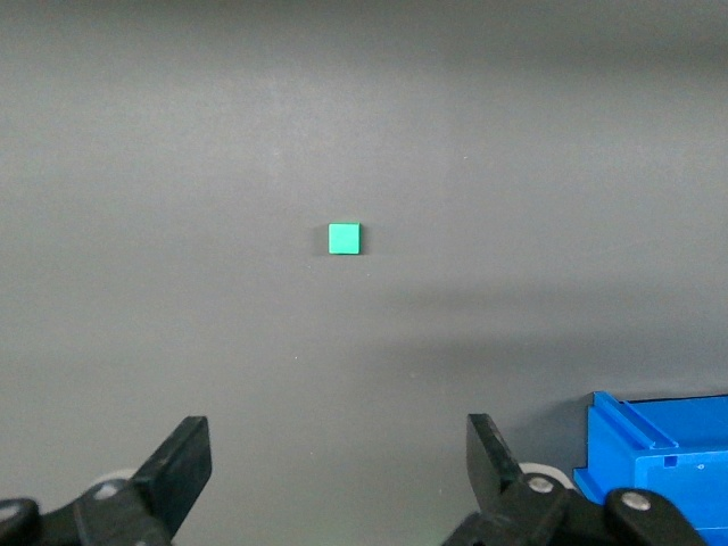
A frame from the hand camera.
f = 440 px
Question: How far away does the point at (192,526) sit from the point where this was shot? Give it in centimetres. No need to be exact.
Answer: 64 cm

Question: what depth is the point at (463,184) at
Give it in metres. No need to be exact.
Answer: 0.55 m

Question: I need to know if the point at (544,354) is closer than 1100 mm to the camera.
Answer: yes

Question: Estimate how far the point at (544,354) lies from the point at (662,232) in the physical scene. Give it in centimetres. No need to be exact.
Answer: 22 cm

